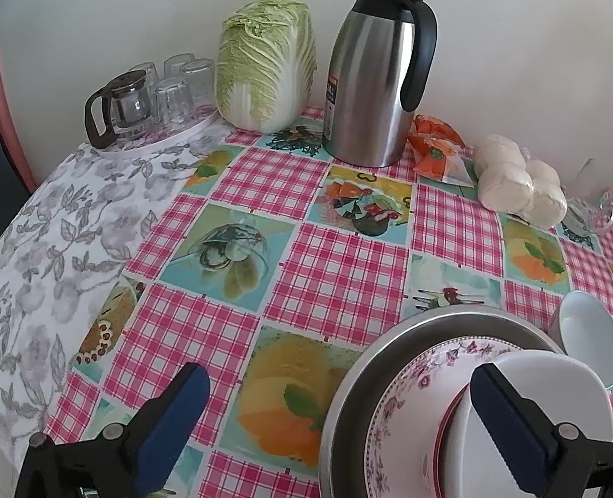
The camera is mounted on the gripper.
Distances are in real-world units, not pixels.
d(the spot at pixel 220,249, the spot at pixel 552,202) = 17.0 in.
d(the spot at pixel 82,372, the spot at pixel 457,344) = 13.4 in.
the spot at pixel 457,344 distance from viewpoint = 8.0 in.
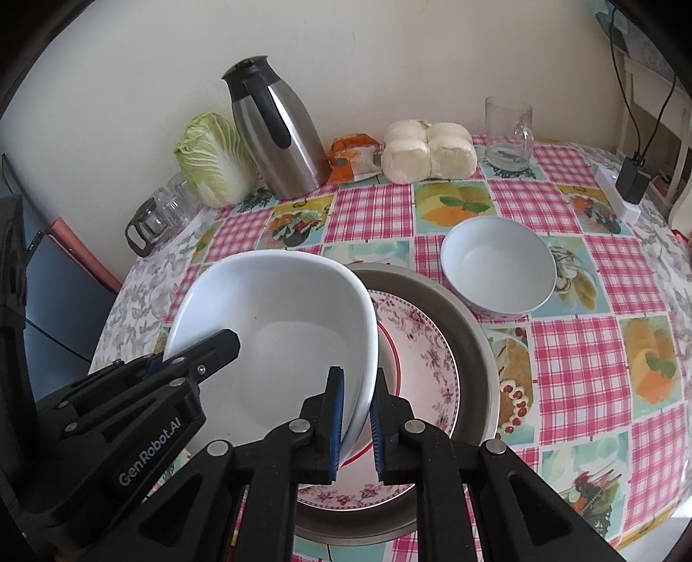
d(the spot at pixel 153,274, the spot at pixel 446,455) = 25.9 in.
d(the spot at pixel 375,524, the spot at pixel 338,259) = 11.5 in.
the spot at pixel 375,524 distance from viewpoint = 5.1 in.
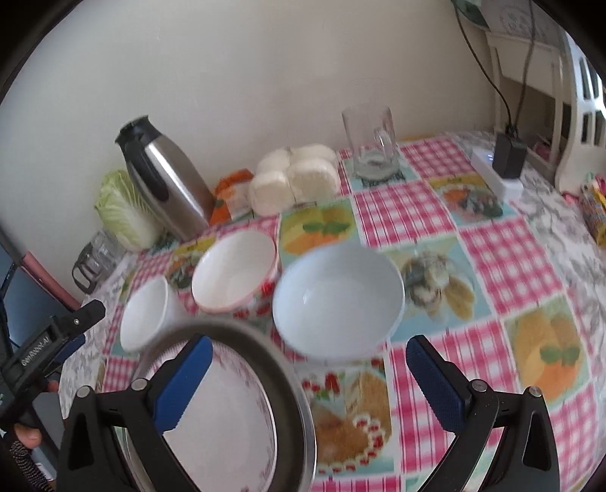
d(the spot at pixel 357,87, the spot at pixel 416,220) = 13.2 in.
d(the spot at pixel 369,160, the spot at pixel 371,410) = 13.9 in.
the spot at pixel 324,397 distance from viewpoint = 7.6 in.
